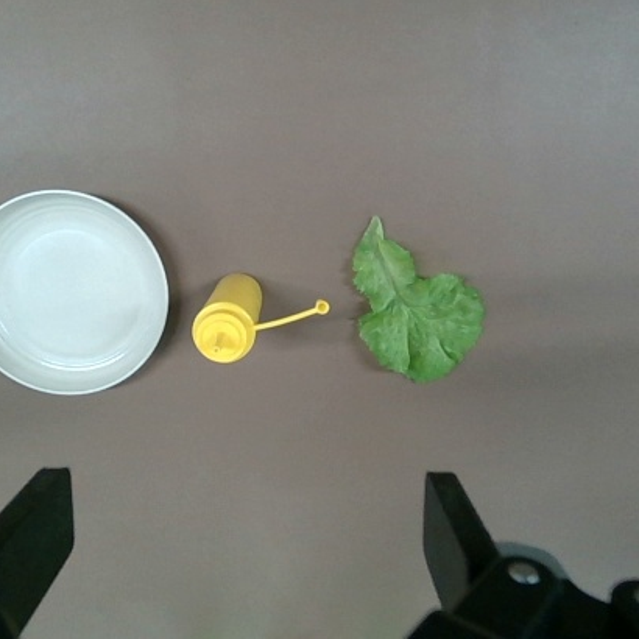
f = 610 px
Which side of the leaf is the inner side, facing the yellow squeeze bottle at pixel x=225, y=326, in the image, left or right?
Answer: left
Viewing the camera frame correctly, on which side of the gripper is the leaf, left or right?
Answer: right
